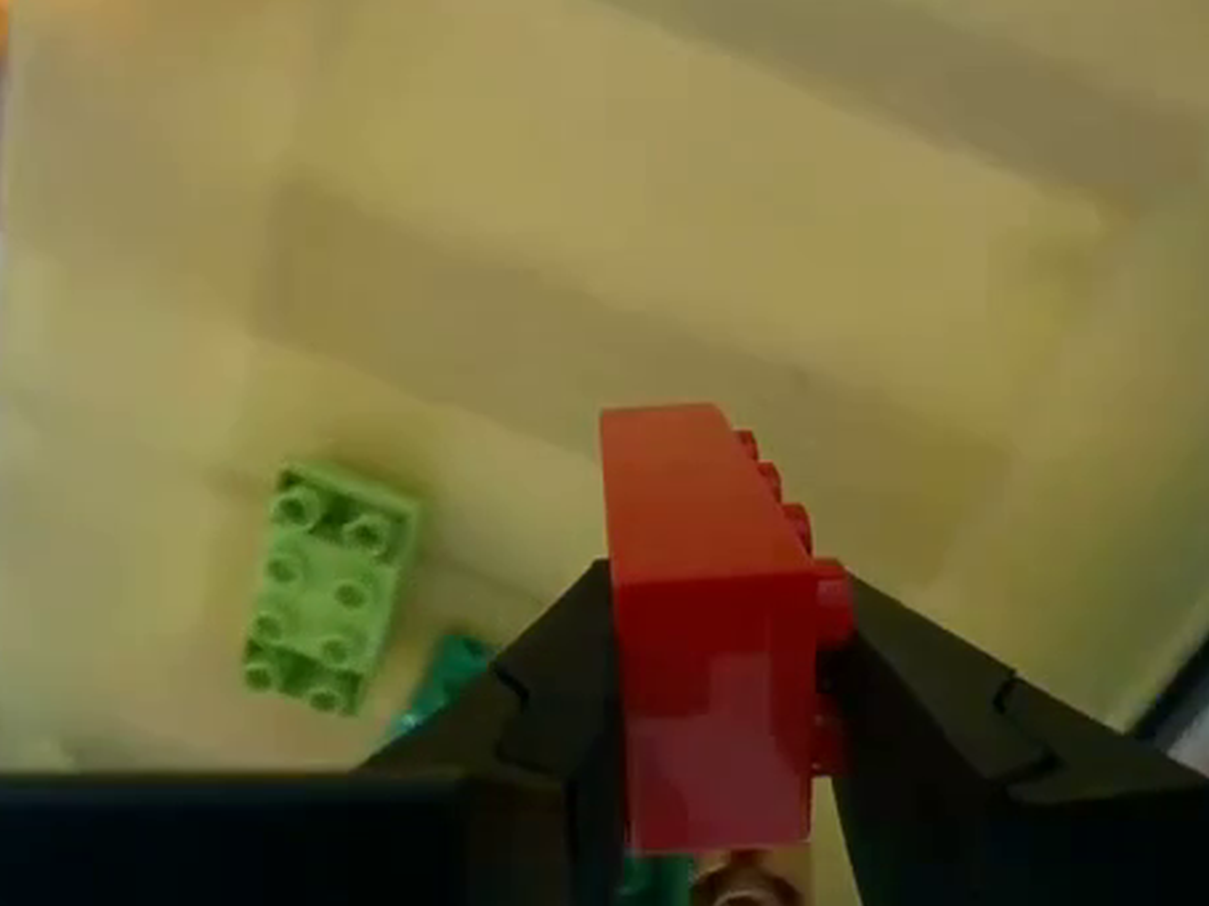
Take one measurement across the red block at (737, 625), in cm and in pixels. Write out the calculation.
Physical span ≈ 2.3 cm
Edge pixels: (617, 634), (847, 617)
Span in pixels = √((847 − 617)² + (634 − 617)²) = 231 px
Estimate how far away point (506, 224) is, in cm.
18.1
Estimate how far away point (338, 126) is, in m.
0.18
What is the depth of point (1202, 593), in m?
0.20
